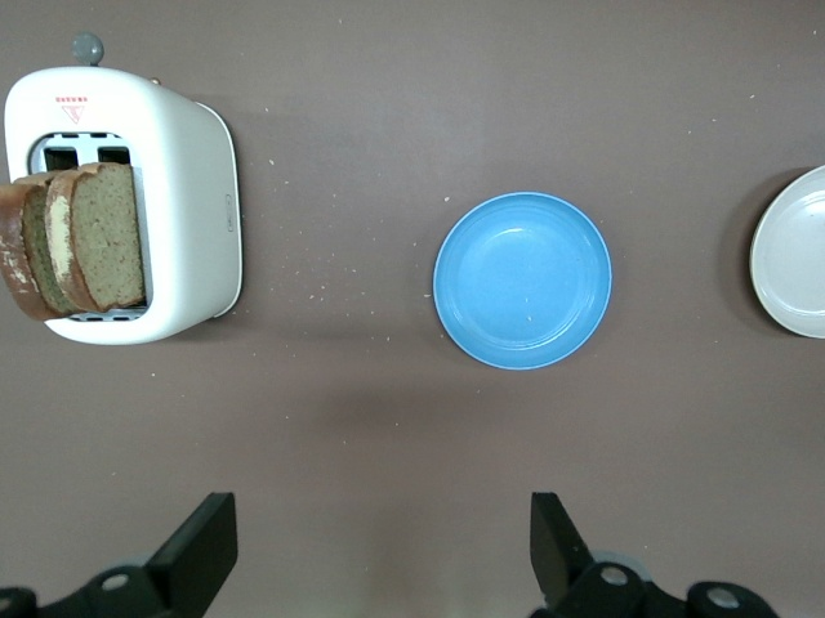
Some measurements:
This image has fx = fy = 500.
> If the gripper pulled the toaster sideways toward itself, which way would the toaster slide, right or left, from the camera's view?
Right.
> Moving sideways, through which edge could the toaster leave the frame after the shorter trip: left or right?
Left.
